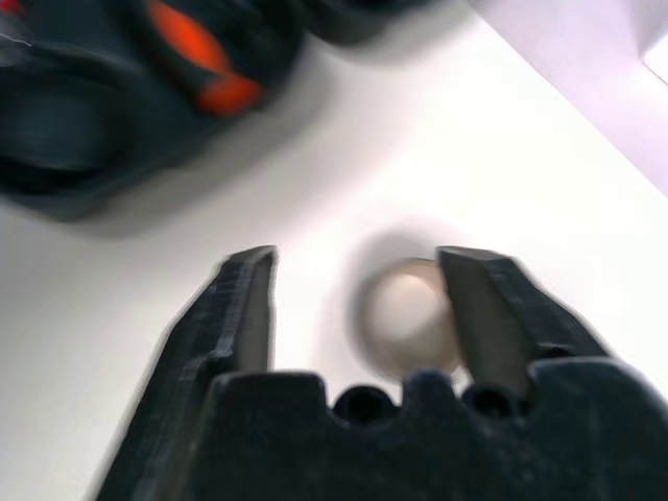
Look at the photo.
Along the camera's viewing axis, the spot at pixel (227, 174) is 16.3cm out.
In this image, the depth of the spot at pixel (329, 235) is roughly 16.7cm.
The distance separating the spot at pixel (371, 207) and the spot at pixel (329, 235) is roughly 2.2cm.
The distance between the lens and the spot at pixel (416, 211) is 17.9cm.
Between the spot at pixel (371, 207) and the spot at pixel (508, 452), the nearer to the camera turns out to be the spot at pixel (508, 452).
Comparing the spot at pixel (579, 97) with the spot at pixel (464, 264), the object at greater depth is the spot at pixel (579, 97).
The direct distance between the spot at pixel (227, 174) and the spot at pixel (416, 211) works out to 8.1cm.
